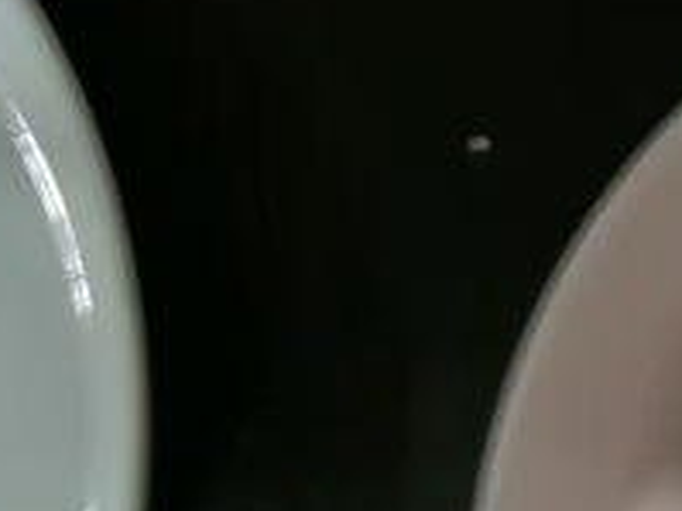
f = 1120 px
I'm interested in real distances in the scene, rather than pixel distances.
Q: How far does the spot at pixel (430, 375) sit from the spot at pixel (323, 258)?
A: ~0.020 meters
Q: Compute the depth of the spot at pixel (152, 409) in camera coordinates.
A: ~0.150 meters
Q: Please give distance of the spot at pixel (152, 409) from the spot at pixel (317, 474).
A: ~0.023 meters
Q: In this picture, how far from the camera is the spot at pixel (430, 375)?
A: ~0.142 meters
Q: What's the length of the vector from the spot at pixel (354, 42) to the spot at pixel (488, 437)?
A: ~0.054 meters
